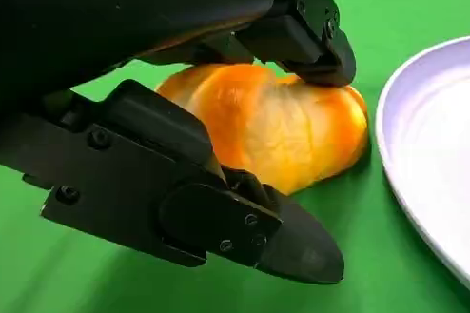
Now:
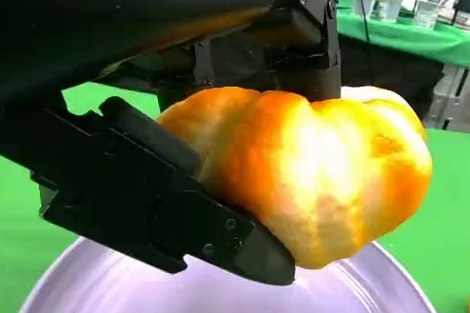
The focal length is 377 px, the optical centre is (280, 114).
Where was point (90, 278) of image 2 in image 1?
[407, 122]
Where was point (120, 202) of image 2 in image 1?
on the gripper
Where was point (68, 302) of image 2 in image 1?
[400, 141]
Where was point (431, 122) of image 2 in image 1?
out of view
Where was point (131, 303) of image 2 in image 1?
[455, 146]
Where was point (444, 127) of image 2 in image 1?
out of view
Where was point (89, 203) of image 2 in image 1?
on the gripper
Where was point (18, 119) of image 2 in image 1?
on the gripper
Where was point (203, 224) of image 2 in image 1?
on the gripper
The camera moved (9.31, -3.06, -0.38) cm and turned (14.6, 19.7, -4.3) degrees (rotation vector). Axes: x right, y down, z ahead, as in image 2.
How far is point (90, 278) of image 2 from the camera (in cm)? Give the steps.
Match in image 1: (407, 122)
Lens distortion: small
Corrected for the turn = (407, 122) rotated by (-14.6, -19.7, 4.3) degrees = (270, 223)
Disparity in x = 270 - 90 = 180 px
Pixels from centre = 270 - 280 = -10 px
Depth = (focal length × move right - pixels from centre × move ahead) / disparity = (377 × 9.31 - (-10) × (-0.38)) / 180 = (3509.87 - 3.8) / 180 = 3506.07 / 180 = 19.5 cm
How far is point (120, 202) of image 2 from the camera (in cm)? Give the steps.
Match in image 1: it moves with the camera, so can't triangulate
Depth ≈ 8.2 cm
